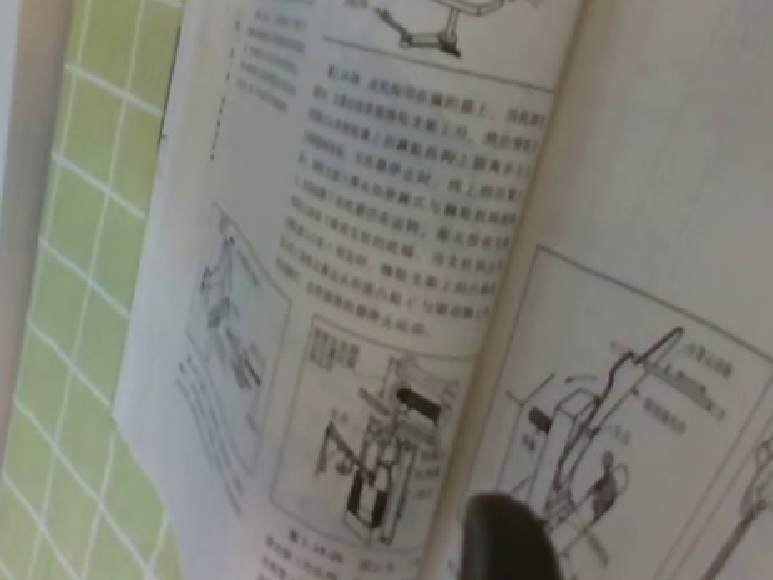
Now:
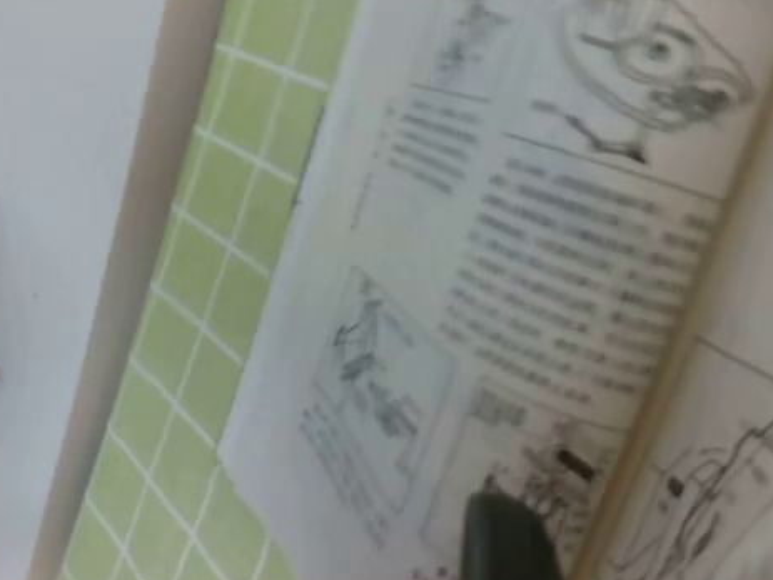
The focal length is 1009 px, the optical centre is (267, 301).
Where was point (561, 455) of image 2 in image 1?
[401, 394]
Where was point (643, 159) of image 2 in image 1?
[456, 51]
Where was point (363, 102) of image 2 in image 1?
[214, 19]
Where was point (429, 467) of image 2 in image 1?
[275, 420]
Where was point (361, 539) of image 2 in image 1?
[223, 502]
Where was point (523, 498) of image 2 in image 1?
[366, 446]
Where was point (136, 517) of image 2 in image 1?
[46, 487]
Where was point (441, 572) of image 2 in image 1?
[293, 536]
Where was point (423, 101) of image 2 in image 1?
[262, 9]
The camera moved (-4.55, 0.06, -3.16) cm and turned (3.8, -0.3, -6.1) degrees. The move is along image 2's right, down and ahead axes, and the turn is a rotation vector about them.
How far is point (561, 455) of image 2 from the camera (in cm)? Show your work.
Same point in image 1: (401, 394)
Lens distortion: small
Corrected for the turn = (401, 394) rotated by (-3.8, 0.3, 6.1) degrees = (393, 476)
Disparity in x = 393 − 561 = -168 px
Pixels from centre = 393 − 267 = 126 px
Depth = (focal length × move right − pixels from centre × move ahead) / disparity = (1009 × (-4.55) − 126 × (-3.16)) / (-168) = (-4590.95 − (-398.16)) / (-168) = -4192.79 / (-168) = 25.0 cm
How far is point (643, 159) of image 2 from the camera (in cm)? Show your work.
Same point in image 1: (456, 51)
Lens distortion: small
Corrected for the turn = (456, 51) rotated by (-3.8, 0.3, 6.1) degrees = (481, 142)
Disparity in x = 481 − 643 = -162 px
Pixels from centre = 481 − 267 = 214 px
Depth = (focal length × move right − pixels from centre × move ahead) / disparity = (1009 × (-4.55) − 214 × (-3.16)) / (-162) = (-4590.95 − (-676.24)) / (-162) = -3914.71 / (-162) = 24.2 cm
